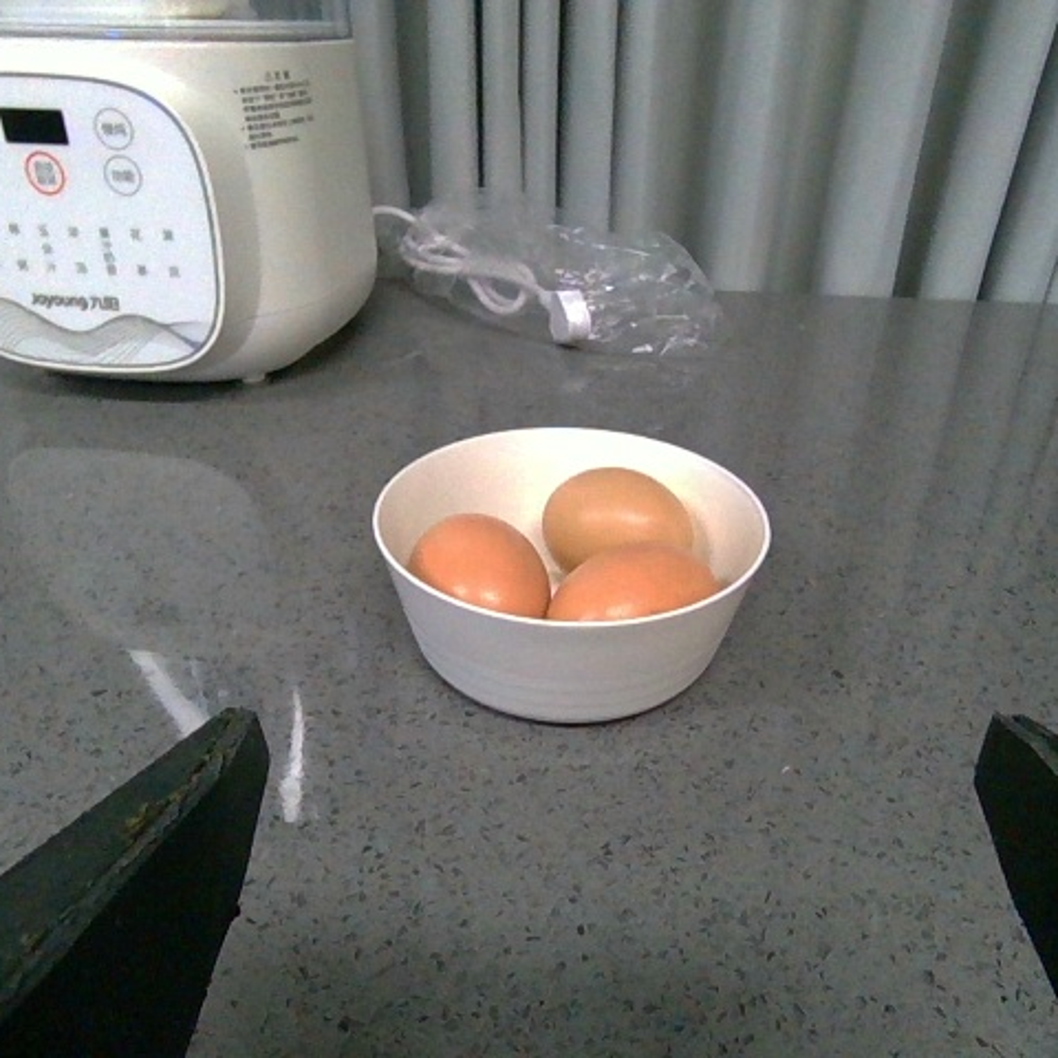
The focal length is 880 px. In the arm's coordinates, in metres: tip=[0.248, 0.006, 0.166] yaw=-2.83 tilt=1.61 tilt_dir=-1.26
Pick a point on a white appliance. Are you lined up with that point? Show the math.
White appliance: at (139, 175)
Spot straight below the gripper: below the picture
Error right in the picture ≈ -0.186 m
Error up in the picture ≈ 0.343 m
Picture right, in the arm's axes = (cos(yaw), sin(yaw)) = (cos(-2.83), sin(-2.83)) = (-0.952, -0.307)
Picture up, in the arm's axes = (-sin(yaw), cos(yaw)) = (0.307, -0.952)
Move = error right × picture right + error up × picture up = -0.186 × (-0.952, -0.307) + 0.343 × (0.307, -0.952) = (0.282, -0.269) m
Target = tip + move = (0.248, 0.006) + (0.282, -0.269) = (0.530, -0.263) m
Length of the move = √(0.282² + (-0.269)²) = 0.390 m
Lined up (within 0.02 m)? 0.390 ≥ 0.02, so no
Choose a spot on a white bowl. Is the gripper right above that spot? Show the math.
White bowl: at (536, 671)
Spot straight below the gripper: below the picture
Error right in the picture ≈ -0.010 m
Error up in the picture ≈ 0.113 m
Picture right, in the arm's axes = (cos(yaw), sin(yaw)) = (cos(-2.83), sin(-2.83)) = (-0.952, -0.307)
Picture up, in the arm's axes = (-sin(yaw), cos(yaw)) = (0.307, -0.952)
Move = error right × picture right + error up × picture up = -0.010 × (-0.952, -0.307) + 0.113 × (0.307, -0.952) = (0.044, -0.105) m
Target = tip + move = (0.248, 0.006) + (0.044, -0.105) = (0.292, -0.099) m
Length of the move = √(0.044² + (-0.105)²) = 0.114 m
Lined up (within 0.02 m)? 0.114 ≥ 0.02, so no
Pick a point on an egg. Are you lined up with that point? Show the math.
Egg: at (477, 560)
Spot straight below the gripper: below the picture
Error right in the picture ≈ -0.026 m
Error up in the picture ≈ 0.146 m
Picture right, in the arm's axes = (cos(yaw), sin(yaw)) = (cos(-2.83), sin(-2.83)) = (-0.952, -0.307)
Picture up, in the arm's axes = (-sin(yaw), cos(yaw)) = (0.307, -0.952)
Move = error right × picture right + error up × picture up = -0.026 × (-0.952, -0.307) + 0.146 × (0.307, -0.952) = (0.070, -0.131) m
Target = tip + move = (0.248, 0.006) + (0.070, -0.131) = (0.318, -0.125) m
Length of the move = √(0.070² + (-0.131)²) = 0.149 m
Lined up (within 0.02 m)? 0.149 ≥ 0.02, so no
